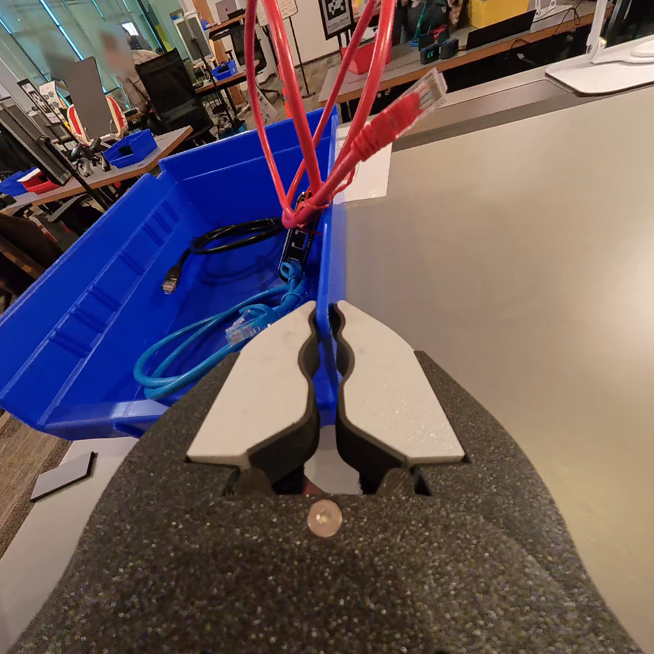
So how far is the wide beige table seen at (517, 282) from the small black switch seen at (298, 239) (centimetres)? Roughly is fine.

Estimated: 17 cm.

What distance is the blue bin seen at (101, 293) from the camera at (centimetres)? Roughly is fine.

Maybe 23 cm.

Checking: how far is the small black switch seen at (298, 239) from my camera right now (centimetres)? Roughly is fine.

22 cm, roughly.

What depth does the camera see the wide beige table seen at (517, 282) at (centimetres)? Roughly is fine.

About 21 cm.

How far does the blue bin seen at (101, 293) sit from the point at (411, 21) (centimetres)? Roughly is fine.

Best guess: 226 cm.

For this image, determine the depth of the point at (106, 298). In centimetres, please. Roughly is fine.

Somewhere near 23 cm.

